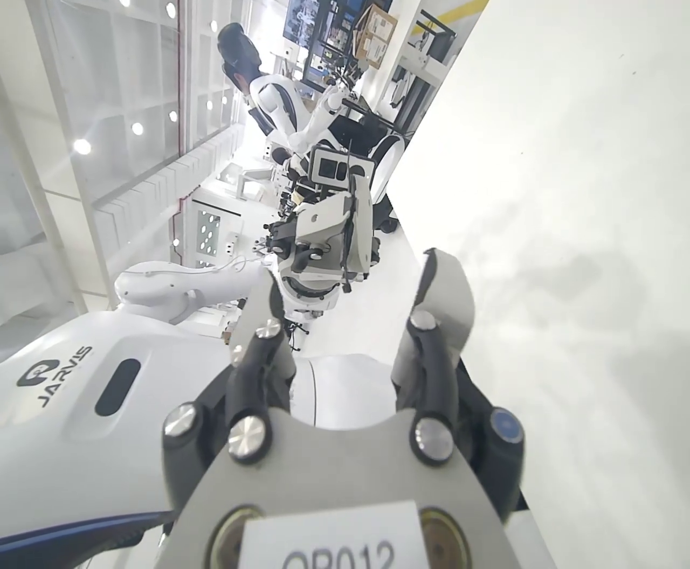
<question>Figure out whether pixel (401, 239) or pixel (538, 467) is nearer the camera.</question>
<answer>Pixel (538, 467)</answer>
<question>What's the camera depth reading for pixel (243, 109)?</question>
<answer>About 5.017m</answer>
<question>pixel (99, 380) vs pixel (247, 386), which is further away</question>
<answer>Pixel (99, 380)</answer>
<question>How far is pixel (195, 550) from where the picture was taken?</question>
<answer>About 0.043m</answer>
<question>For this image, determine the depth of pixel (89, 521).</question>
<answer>About 0.230m</answer>
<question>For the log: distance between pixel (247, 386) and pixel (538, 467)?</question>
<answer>About 0.237m</answer>
